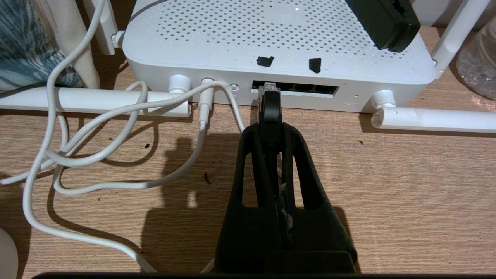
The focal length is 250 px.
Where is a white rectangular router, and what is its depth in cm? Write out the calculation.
Pixel: (198, 39)
Edges: (123, 41), (432, 61)
Size in pixels = √((432 - 123)² + (61 - 41)²) = 310 px
Physical size ≈ 19.7 cm
Depth = focal length · physical size / size in pixels = 250 · 19.7 / 310 = 15.9 cm
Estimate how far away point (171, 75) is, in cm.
14.9
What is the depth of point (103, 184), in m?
0.125
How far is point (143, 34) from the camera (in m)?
0.152
